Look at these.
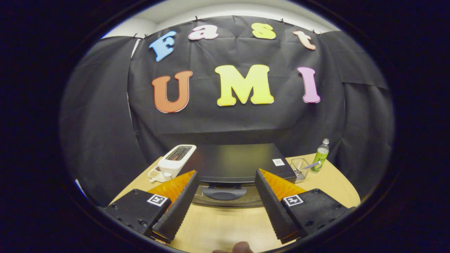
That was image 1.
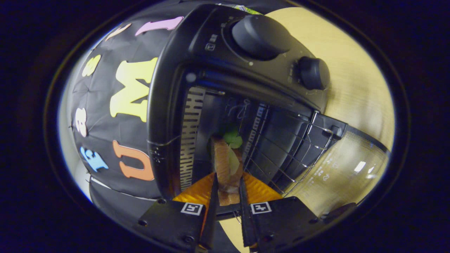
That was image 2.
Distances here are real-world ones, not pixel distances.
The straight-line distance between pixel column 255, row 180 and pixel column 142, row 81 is 59.3 cm.
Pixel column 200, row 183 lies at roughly 10.4 cm from the camera.
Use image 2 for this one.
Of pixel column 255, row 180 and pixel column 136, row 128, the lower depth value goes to pixel column 255, row 180.
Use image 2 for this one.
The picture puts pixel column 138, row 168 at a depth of 46.8 cm.
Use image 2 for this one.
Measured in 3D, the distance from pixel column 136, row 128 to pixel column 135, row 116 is 6.8 cm.
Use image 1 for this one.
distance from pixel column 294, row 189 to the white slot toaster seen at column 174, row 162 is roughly 39.6 cm
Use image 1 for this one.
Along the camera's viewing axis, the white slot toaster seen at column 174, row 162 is 36.7 cm out.
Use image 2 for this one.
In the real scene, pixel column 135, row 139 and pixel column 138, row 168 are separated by 22.8 cm, point to point.
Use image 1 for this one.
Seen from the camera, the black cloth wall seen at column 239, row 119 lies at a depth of 65.7 cm.
